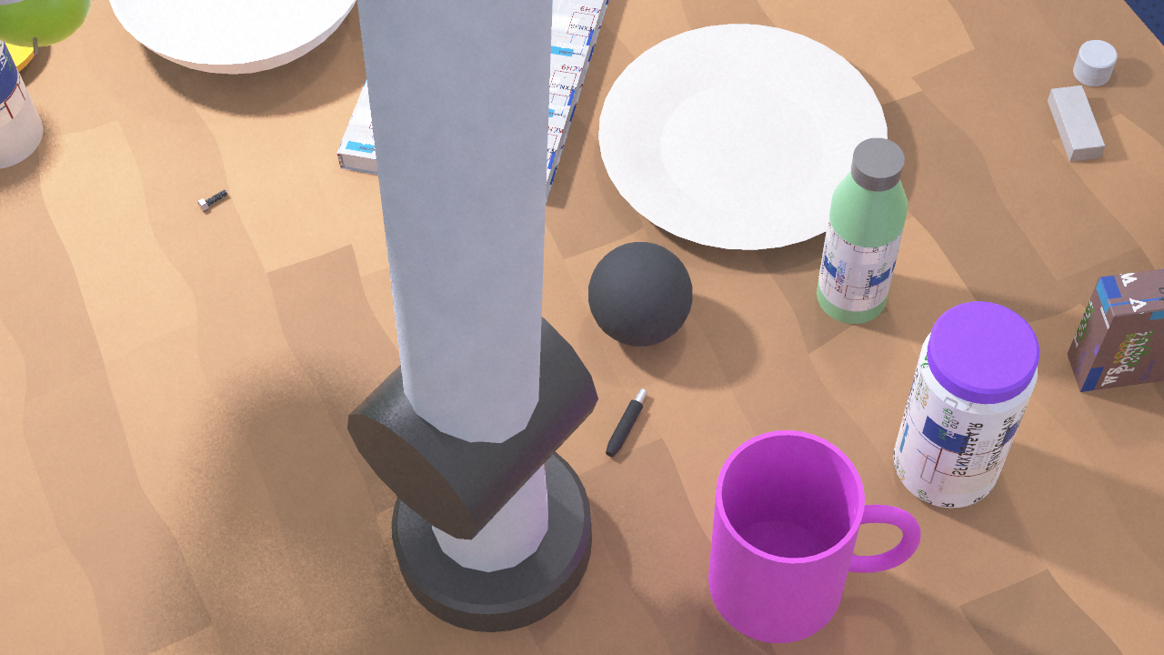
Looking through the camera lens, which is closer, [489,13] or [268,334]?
[489,13]

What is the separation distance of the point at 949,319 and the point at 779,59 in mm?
336

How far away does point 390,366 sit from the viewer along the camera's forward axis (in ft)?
3.563

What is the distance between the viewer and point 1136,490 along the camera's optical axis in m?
1.024

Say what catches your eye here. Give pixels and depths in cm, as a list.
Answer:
- ball [640, 294]: 103.7 cm
- mug [792, 518]: 100.9 cm

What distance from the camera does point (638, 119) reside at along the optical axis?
1.175 m

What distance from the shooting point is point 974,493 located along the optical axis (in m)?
1.002

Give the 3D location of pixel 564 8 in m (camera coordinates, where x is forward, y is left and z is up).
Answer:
(1.223, 0.013, 0.232)

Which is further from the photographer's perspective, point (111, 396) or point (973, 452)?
point (111, 396)

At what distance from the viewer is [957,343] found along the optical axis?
91.9cm

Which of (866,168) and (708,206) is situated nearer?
(866,168)

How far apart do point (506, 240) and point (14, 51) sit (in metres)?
0.697

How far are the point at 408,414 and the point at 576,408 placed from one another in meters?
0.092

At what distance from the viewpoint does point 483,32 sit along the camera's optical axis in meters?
0.559

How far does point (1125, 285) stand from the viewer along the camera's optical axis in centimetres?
99.7

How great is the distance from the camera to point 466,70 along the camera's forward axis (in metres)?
0.574

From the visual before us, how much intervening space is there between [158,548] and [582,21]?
0.480 metres

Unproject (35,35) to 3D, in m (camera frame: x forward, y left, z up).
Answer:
(0.892, 0.290, 0.155)
